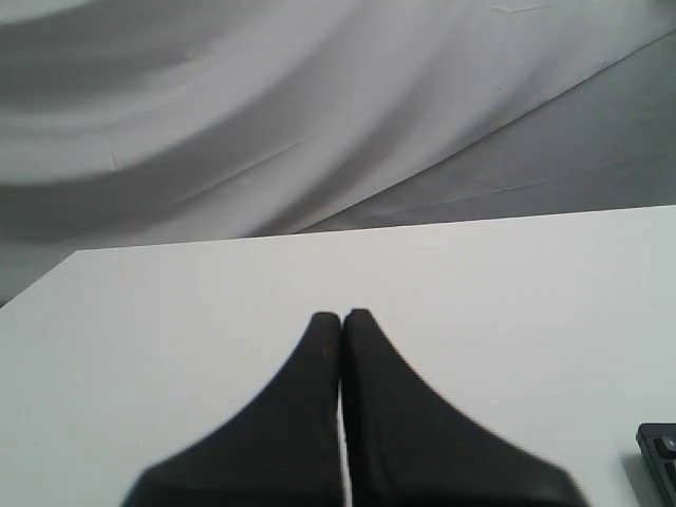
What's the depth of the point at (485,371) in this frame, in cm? 38.8 centimeters
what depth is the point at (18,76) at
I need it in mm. 1018 millimeters
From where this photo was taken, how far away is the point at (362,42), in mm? 1034 millimeters
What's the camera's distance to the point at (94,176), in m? 1.111 meters
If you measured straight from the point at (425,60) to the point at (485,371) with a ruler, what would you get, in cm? 79.7 centimeters
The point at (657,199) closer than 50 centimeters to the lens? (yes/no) No
